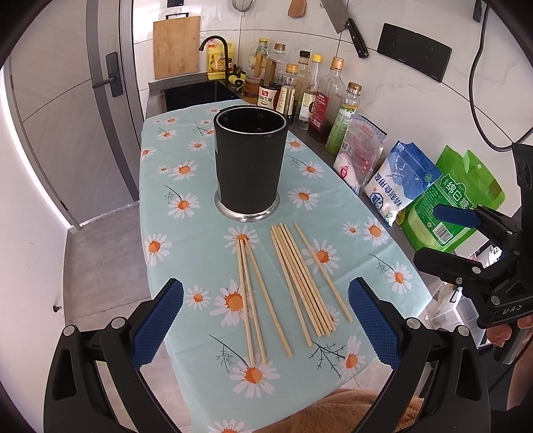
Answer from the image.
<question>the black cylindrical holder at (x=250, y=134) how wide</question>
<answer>around 97 millimeters</answer>
